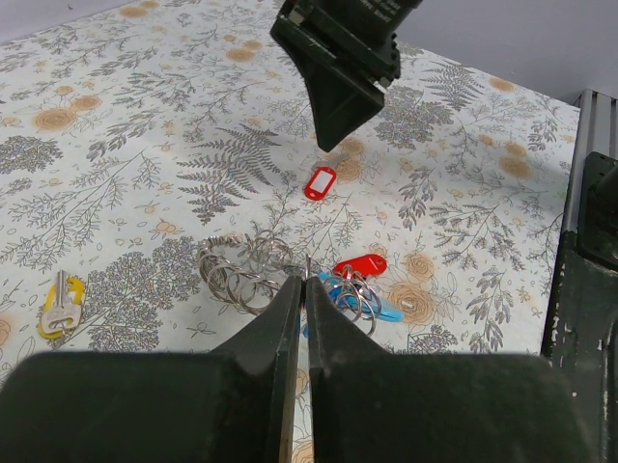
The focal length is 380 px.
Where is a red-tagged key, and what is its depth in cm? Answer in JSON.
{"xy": [372, 264], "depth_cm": 32.6}
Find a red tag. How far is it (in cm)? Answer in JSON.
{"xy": [324, 176], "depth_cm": 39.5}
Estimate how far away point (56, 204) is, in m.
0.33
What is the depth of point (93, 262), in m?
0.30
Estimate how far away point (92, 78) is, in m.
0.46
